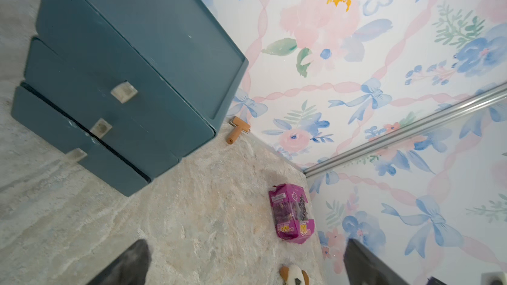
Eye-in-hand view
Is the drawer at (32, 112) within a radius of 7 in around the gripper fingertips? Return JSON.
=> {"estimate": false}
